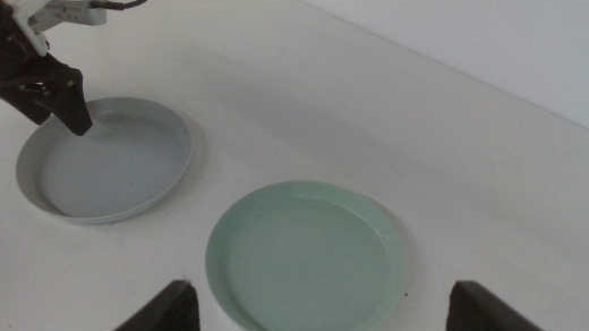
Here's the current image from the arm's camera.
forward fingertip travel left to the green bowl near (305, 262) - 331 millimetres
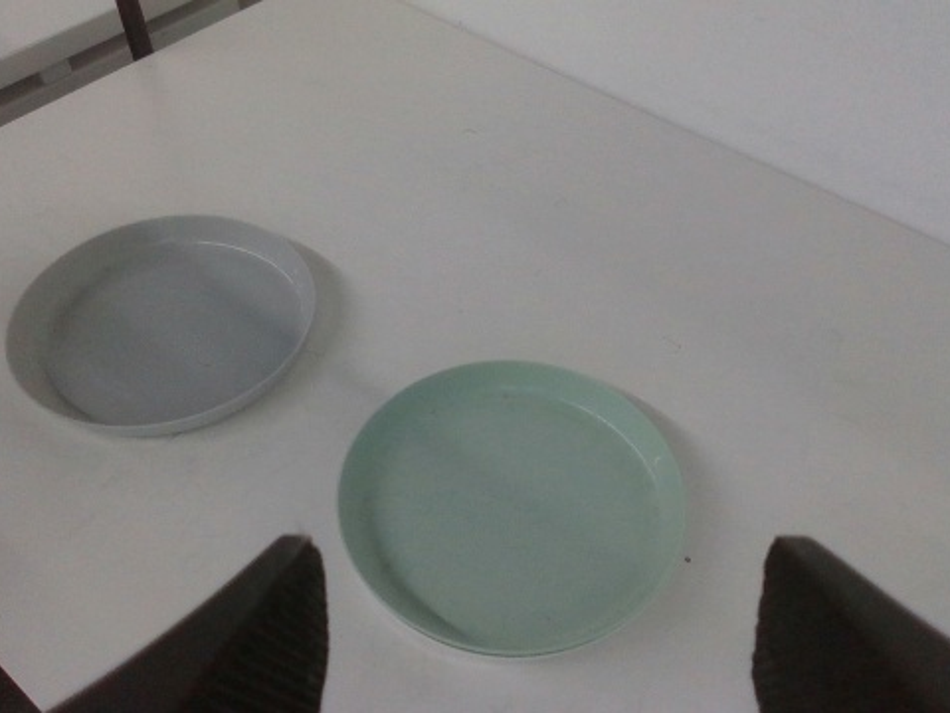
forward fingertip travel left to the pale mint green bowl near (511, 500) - 334 millimetres
